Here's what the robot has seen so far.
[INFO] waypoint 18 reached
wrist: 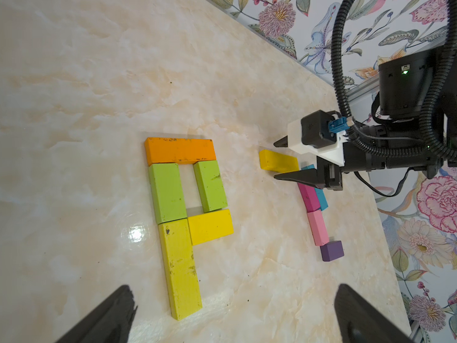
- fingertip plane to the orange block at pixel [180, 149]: 172 millimeters
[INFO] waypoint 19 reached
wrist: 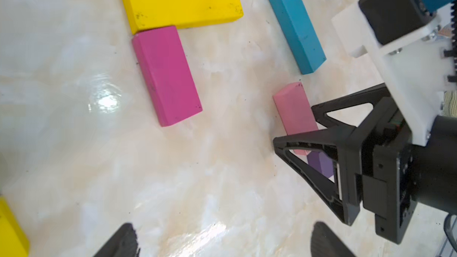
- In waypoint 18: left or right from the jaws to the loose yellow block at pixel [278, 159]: right
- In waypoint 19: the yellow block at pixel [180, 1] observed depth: 176 millimeters
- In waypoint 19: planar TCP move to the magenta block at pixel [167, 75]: left by 38 millimeters / up by 24 millimeters
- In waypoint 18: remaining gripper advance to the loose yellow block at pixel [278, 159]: 276 millimeters
